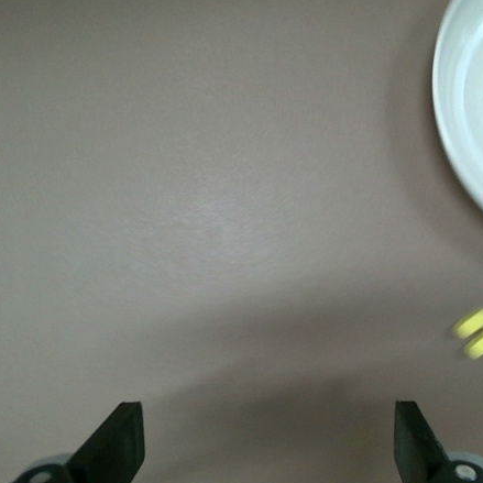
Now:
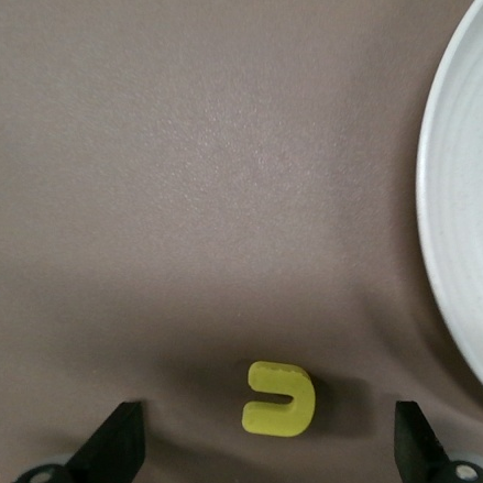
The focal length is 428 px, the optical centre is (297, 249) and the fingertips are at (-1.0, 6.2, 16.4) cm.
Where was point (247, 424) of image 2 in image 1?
[476, 353]
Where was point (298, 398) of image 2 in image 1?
out of view
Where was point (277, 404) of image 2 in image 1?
[482, 334]
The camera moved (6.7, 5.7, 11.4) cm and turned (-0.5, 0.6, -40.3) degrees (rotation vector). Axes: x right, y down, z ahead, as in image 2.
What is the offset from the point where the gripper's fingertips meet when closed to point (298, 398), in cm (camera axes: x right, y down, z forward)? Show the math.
Same point in image 1: out of view, so can't triangulate
Estimated depth ~ 14.6 cm
Right of the camera = (x - centre x) * depth / focal length = (298 - 297) * 14.6 / 428 = 0.0 cm
Down from the camera = (y - centre y) * depth / focal length = (398 - 249) * 14.6 / 428 = 5.1 cm
Offset = (right, down, depth) - fingertips = (0.0, 5.1, 14.6) - (-1.0, 6.2, 16.4) = (1.0, -1.1, -1.8) cm
Would the fingertips close on that exact spot? maybe
